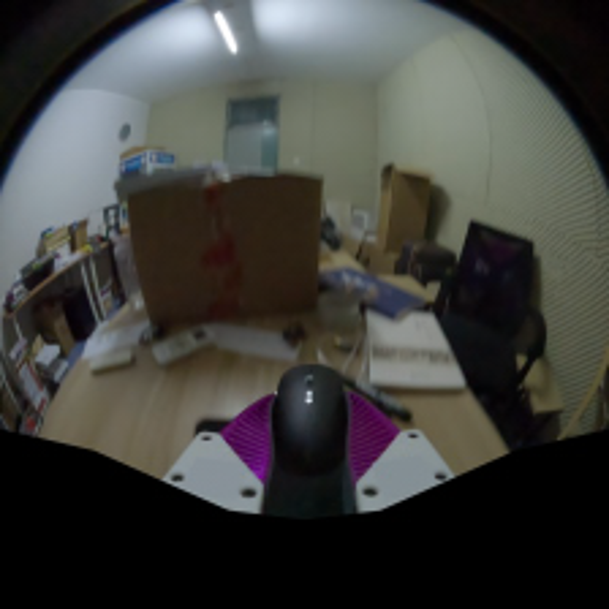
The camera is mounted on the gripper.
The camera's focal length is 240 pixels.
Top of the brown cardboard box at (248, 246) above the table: 296 mm
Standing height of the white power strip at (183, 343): 19 mm
